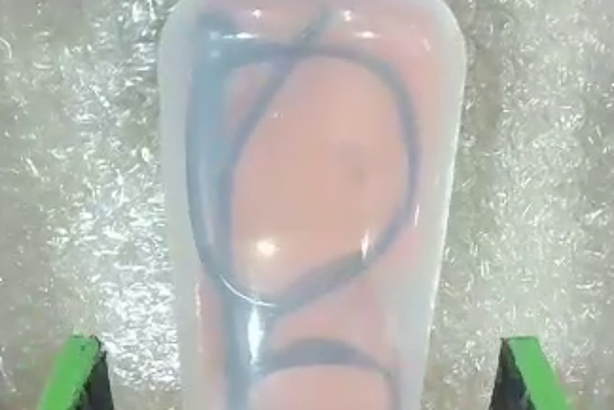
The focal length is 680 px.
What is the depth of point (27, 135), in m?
0.18
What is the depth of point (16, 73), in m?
0.17
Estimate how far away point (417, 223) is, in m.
0.17
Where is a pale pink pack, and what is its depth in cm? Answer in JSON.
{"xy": [309, 242], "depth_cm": 17.3}
